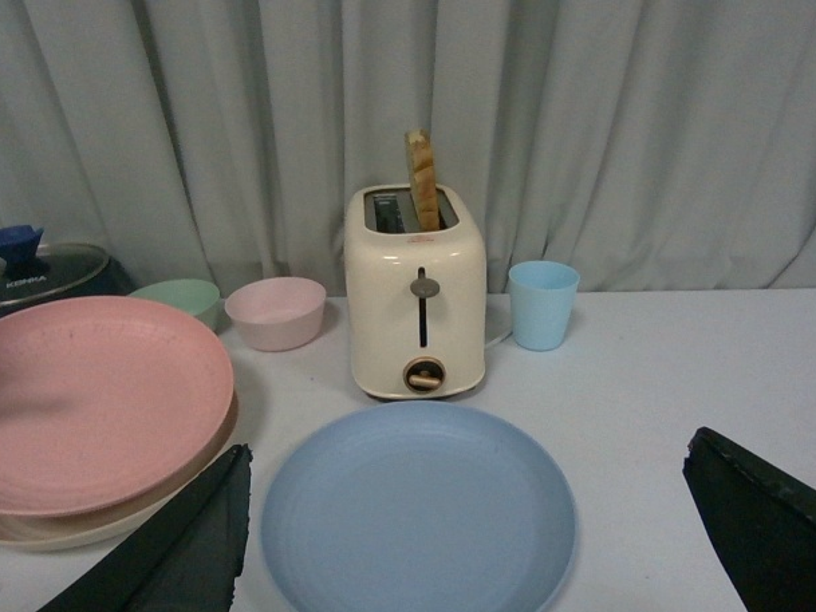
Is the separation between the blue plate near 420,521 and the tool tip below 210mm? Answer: no
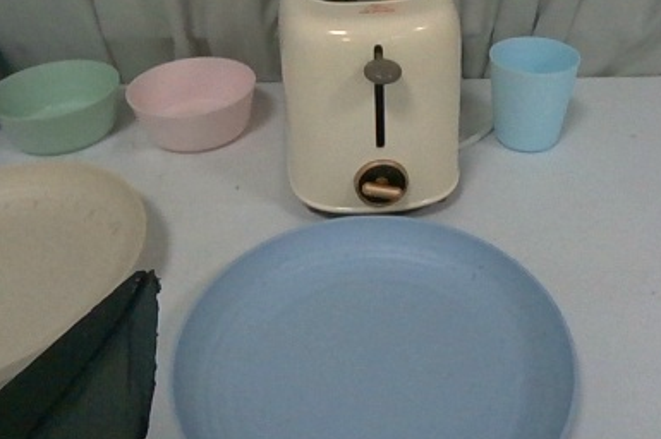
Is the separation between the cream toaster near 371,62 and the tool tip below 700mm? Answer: yes
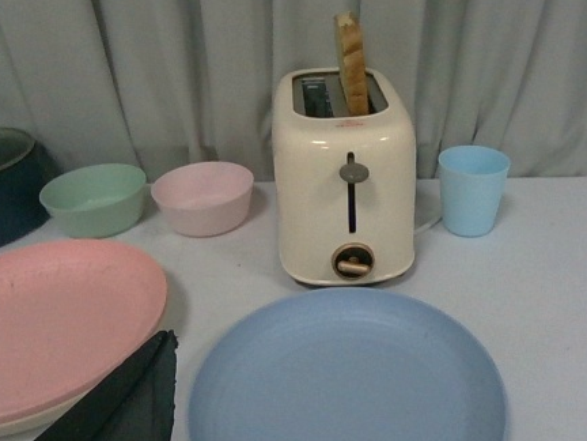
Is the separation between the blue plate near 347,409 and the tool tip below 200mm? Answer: no
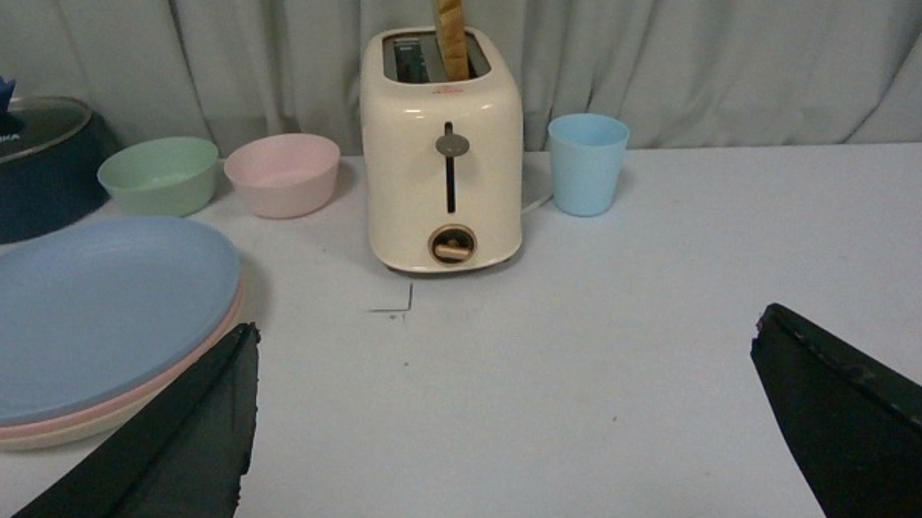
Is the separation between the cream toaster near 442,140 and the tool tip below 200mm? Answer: no
